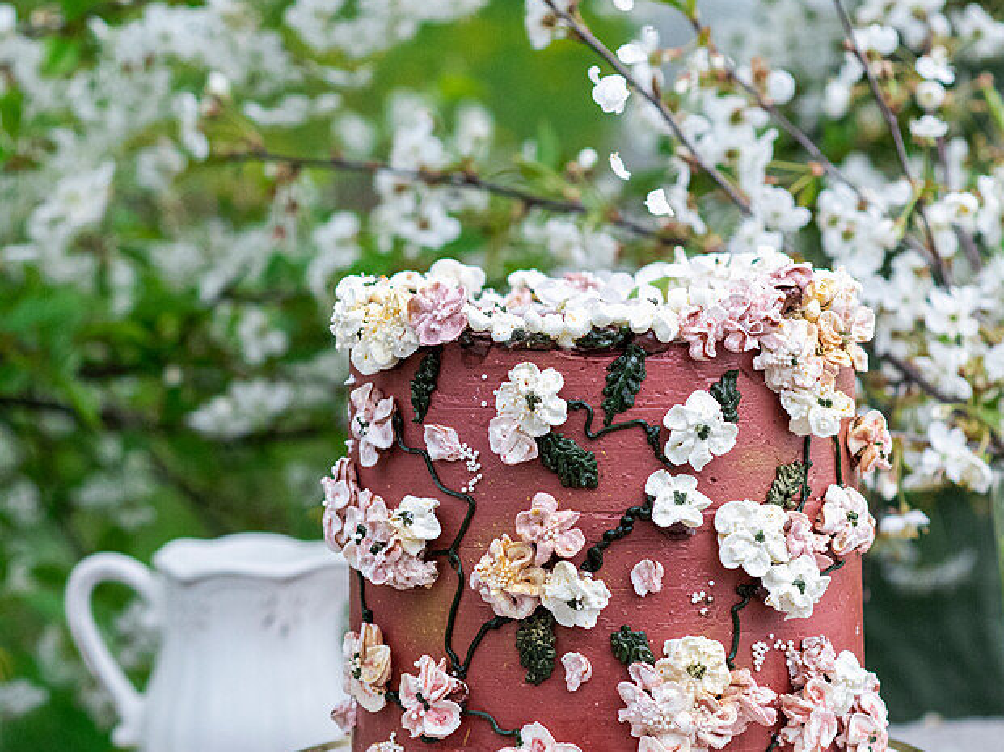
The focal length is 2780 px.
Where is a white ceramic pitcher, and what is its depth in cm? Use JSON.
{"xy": [223, 649], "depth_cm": 131.9}
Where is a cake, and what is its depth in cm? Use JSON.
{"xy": [607, 534], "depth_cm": 103.2}
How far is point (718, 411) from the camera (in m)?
1.036
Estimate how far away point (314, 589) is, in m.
1.326
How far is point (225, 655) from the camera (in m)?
1.323
